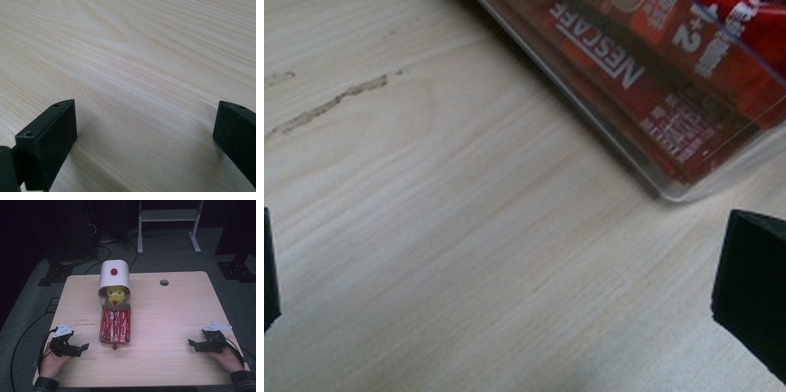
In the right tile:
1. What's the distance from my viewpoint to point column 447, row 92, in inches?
7.0 inches
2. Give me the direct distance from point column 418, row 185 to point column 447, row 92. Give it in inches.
1.8 inches
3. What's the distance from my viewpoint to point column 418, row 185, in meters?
0.152 meters
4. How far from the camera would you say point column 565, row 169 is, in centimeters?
16.8 centimeters
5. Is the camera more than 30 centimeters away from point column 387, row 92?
No
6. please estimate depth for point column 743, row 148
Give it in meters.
0.138 meters
